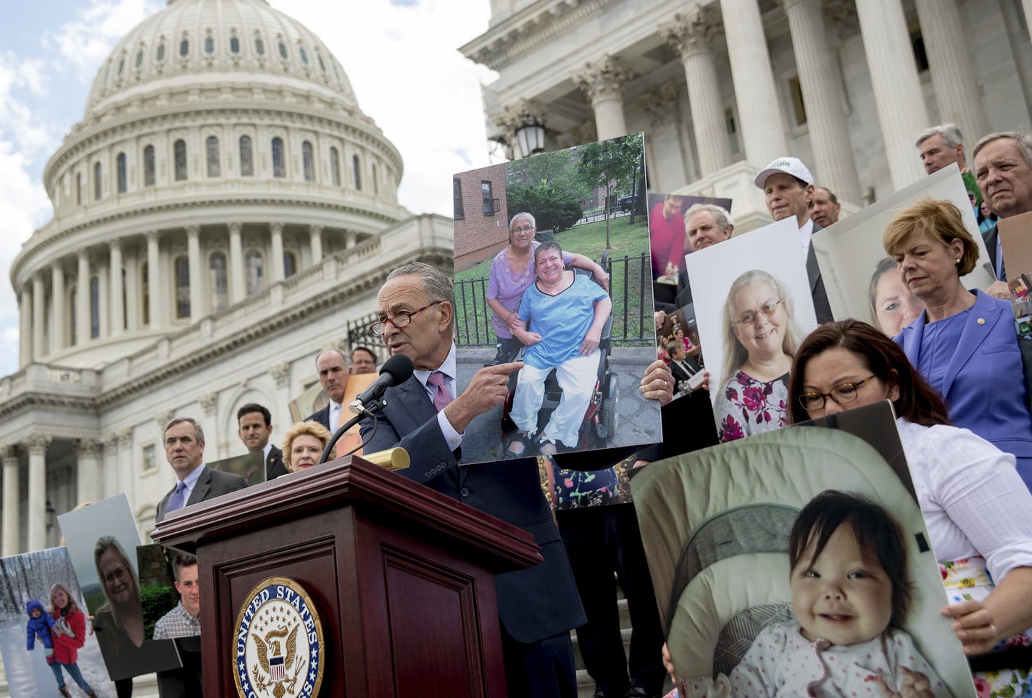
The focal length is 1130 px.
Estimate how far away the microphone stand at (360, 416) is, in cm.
336.1
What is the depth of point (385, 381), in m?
3.496
